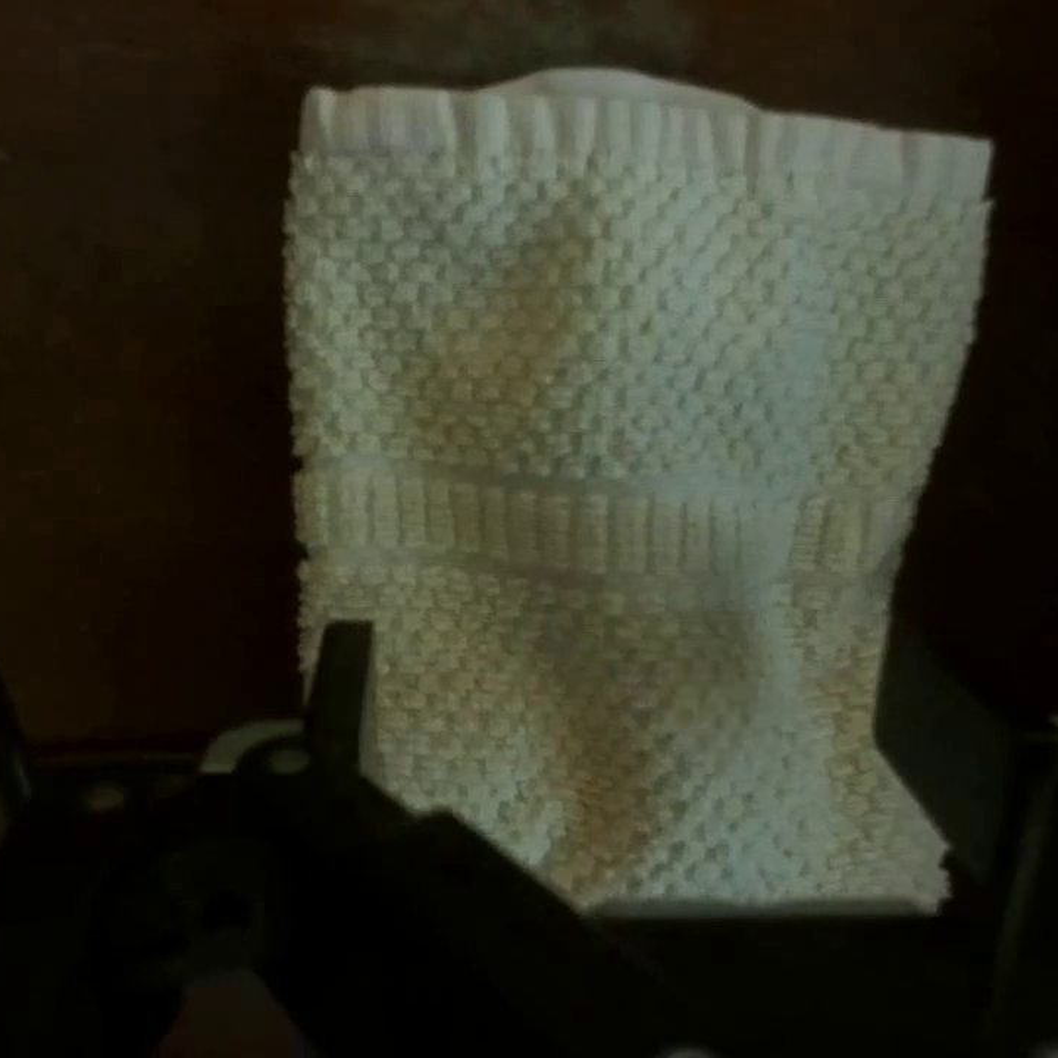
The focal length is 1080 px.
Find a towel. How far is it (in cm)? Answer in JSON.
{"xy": [606, 338], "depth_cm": 17.4}
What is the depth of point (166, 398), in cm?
19.6
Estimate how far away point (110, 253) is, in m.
0.190
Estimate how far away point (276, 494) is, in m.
0.201
